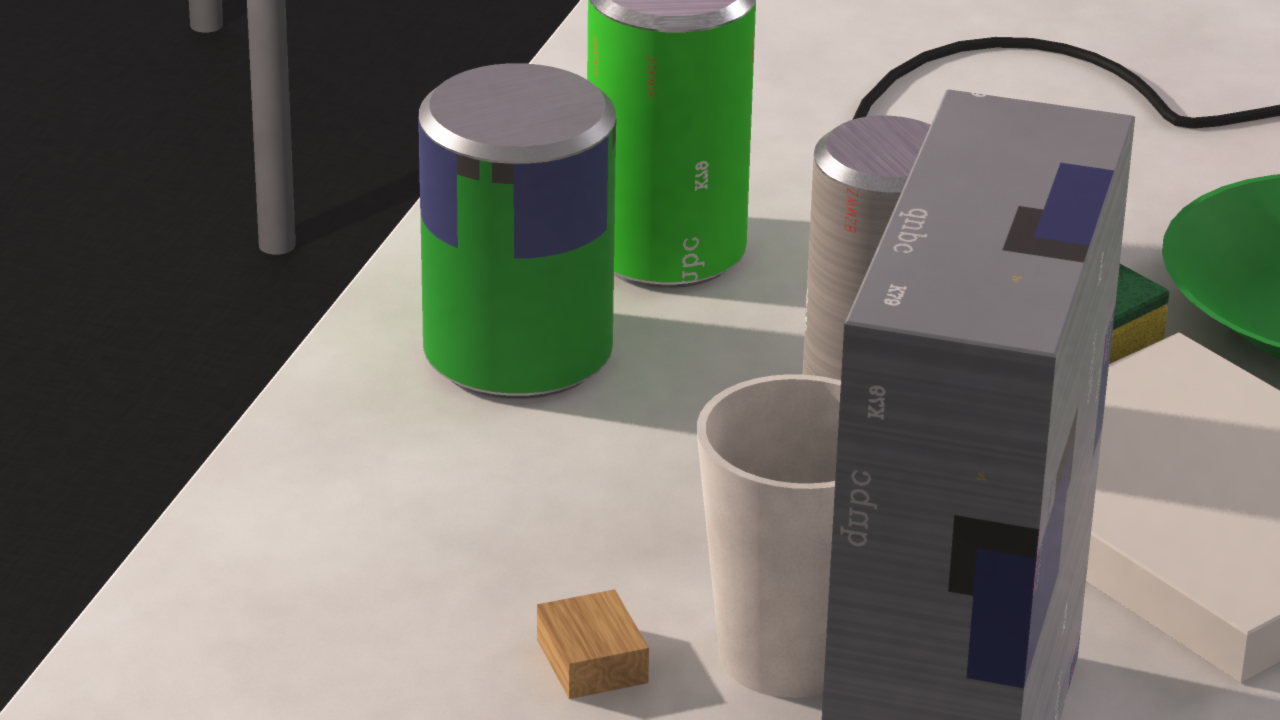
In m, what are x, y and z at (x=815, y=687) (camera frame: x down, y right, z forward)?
(0.111, 0.059, 1.164)

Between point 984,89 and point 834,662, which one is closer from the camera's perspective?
point 834,662

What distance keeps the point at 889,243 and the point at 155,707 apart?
317 millimetres

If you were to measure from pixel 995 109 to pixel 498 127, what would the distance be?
25.6 cm

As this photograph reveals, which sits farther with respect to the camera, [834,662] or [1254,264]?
[1254,264]

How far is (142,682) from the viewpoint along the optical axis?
1.166 meters

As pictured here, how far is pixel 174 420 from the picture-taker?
7.942ft

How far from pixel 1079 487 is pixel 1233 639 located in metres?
0.116

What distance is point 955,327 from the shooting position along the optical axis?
0.965 meters

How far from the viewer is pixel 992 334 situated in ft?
3.156

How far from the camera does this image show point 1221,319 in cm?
132.9

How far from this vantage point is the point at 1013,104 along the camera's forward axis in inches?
42.43

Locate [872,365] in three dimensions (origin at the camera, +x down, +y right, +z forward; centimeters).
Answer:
(0.2, 6.6, 97.1)

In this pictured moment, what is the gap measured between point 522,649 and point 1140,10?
1.870 feet

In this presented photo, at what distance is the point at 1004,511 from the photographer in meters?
0.985

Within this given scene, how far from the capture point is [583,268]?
1295 millimetres

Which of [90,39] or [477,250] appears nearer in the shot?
[477,250]

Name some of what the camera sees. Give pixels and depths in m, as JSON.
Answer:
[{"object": "box", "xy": [976, 418], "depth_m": 0.971}]
